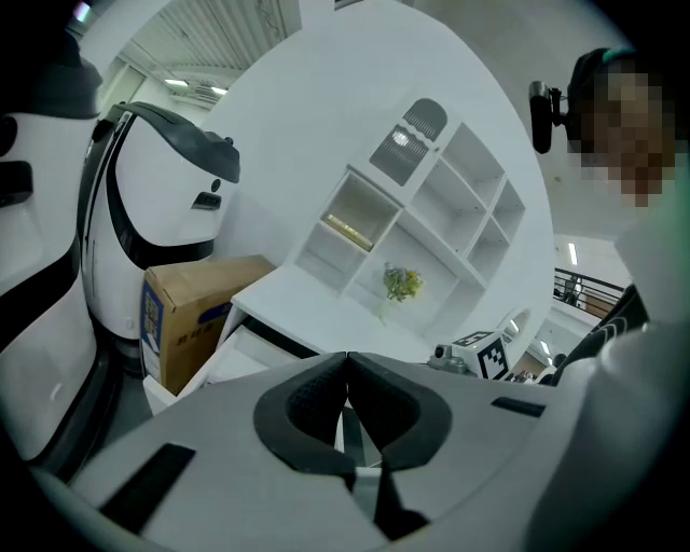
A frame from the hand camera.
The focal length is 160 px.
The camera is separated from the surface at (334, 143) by 806 mm.
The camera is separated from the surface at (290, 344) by 488 mm.
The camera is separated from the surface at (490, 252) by 891 mm.
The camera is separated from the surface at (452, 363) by 191 mm.
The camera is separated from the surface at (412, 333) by 1092 mm.
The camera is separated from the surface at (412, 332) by 1094 mm.
